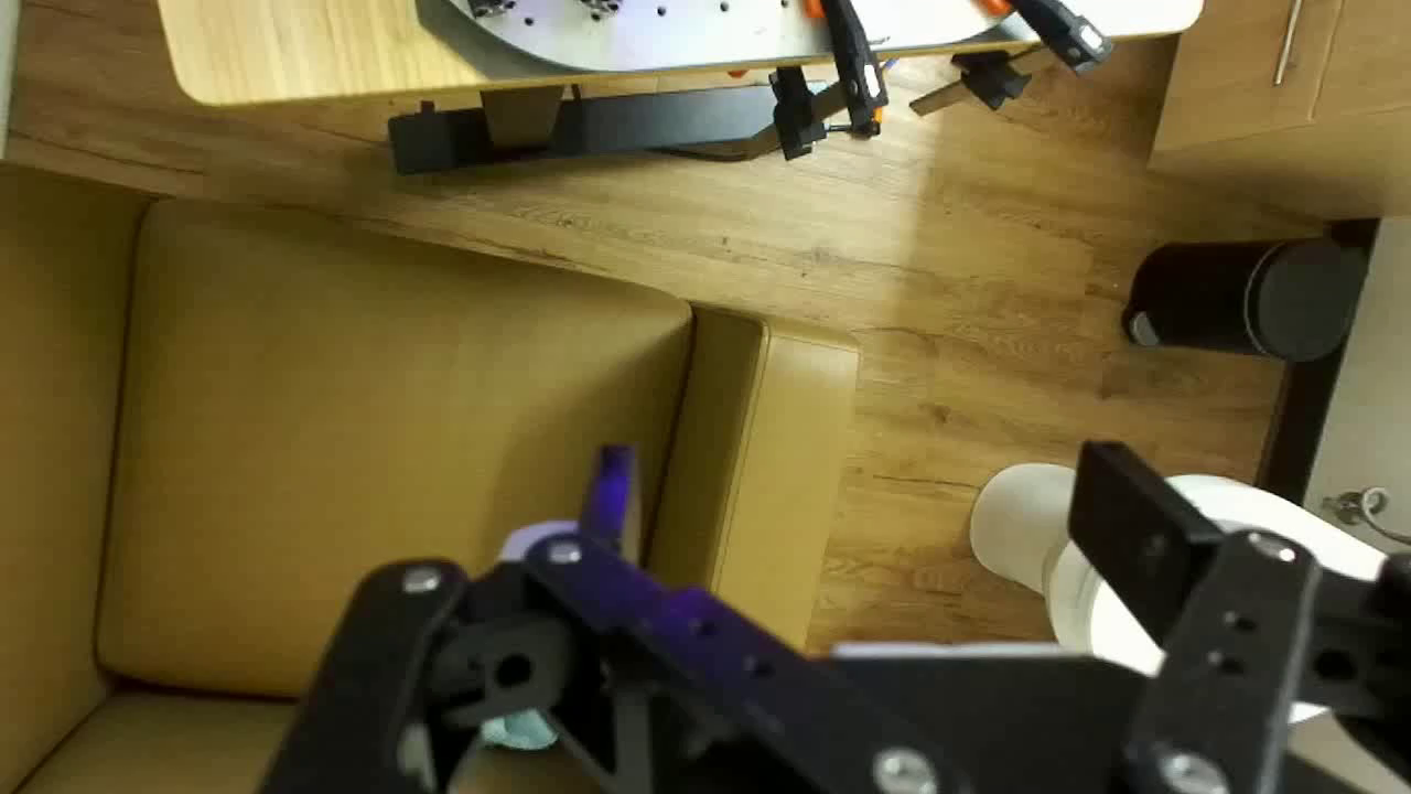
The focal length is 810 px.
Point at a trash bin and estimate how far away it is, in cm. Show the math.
Position in the image: (1257, 299)
Opposite edges: (1238, 352), (1250, 242)
Size in pixels = √((1250 - 1238)² + (352 - 242)²) = 111 px
Real size ≈ 18.7 cm
Distance from the camera = focal length · real size / size in pixels = 810 · 18.7 / 111 = 136.5 cm
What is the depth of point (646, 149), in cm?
130.8
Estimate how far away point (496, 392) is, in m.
0.86
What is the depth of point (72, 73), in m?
1.13
